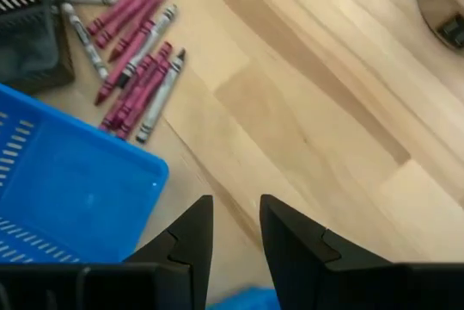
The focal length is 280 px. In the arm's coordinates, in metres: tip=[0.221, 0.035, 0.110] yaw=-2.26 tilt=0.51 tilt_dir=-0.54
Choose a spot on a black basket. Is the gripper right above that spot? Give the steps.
Black basket: pixel (3, 40)
Spot straight below the gripper: (239, 201)
Error right in the picture ~ -0.223 m
Error up in the picture ~ 0.152 m
Picture right, in the arm's axes = (cos(yaw), sin(yaw)) = (cos(-2.26), sin(-2.26)) = (-0.636, -0.772)
Picture up, in the arm's axes = (-sin(yaw), cos(yaw)) = (0.772, -0.636)
Move = error right * picture right + error up * picture up = -0.223 * (-0.636, -0.772) + 0.152 * (0.772, -0.636) = (0.259, 0.075) m
Goal = tip + move = (0.221, 0.035) + (0.259, 0.075) = (0.480, 0.110) m
Length of the move = sqrt(0.259**2 + 0.075**2) = 0.270 m
Lined up (within 0.02 m)? 0.270 >= 0.02, so no
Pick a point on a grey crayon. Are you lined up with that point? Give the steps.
Grey crayon: pixel (167, 85)
Spot straight below the gripper: (239, 201)
Error right in the picture ~ -0.061 m
Error up in the picture ~ 0.100 m
Picture right, in the arm's axes = (cos(yaw), sin(yaw)) = (cos(-2.26), sin(-2.26)) = (-0.636, -0.772)
Picture up, in the arm's axes = (-sin(yaw), cos(yaw)) = (0.772, -0.636)
Move = error right * picture right + error up * picture up = -0.061 * (-0.636, -0.772) + 0.100 * (0.772, -0.636) = (0.116, -0.017) m
Goal = tip + move = (0.221, 0.035) + (0.116, -0.017) = (0.337, 0.018) m
Length of the move = sqrt(0.116**2 + (-0.017)**2) = 0.117 m
Lined up (within 0.02 m)? 0.117 >= 0.02, so no
